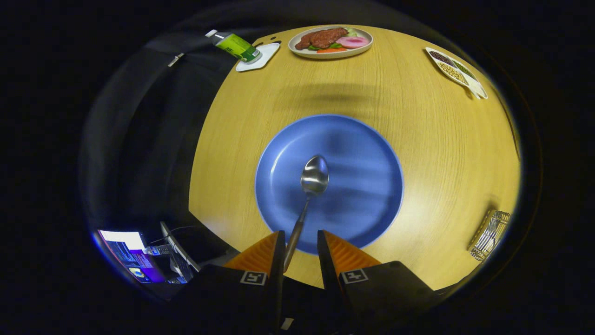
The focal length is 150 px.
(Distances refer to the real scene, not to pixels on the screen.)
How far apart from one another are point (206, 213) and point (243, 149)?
0.239 meters

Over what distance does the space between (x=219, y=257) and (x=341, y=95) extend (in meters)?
1.151

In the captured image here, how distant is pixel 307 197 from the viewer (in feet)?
0.722

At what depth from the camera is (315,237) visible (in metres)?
0.204

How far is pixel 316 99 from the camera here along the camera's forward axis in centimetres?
23.6

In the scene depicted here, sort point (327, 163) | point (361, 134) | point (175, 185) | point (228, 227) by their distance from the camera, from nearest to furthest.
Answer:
point (361, 134), point (327, 163), point (228, 227), point (175, 185)

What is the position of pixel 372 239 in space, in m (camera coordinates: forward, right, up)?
(0.156, 0.087, -0.093)

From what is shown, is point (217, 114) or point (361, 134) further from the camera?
point (217, 114)

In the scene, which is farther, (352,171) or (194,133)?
(194,133)

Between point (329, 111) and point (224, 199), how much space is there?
0.295m

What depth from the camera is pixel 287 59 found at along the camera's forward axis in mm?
273

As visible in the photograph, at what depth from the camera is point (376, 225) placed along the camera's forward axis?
167 mm

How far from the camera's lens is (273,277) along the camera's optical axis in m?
0.068

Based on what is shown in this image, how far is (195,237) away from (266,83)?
0.928 metres

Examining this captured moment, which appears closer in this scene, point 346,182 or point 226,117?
point 346,182

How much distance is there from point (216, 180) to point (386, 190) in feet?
1.135

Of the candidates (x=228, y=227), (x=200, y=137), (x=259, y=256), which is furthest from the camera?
(x=200, y=137)

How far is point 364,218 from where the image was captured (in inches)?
7.14

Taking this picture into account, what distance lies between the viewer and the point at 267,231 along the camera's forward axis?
256 millimetres

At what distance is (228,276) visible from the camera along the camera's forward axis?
0.058m

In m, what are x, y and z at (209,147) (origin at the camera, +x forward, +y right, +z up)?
(0.350, -0.245, 0.079)

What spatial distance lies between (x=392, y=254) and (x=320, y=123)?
25.0 cm

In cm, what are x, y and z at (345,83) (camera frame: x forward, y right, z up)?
(21.6, 7.7, 18.3)
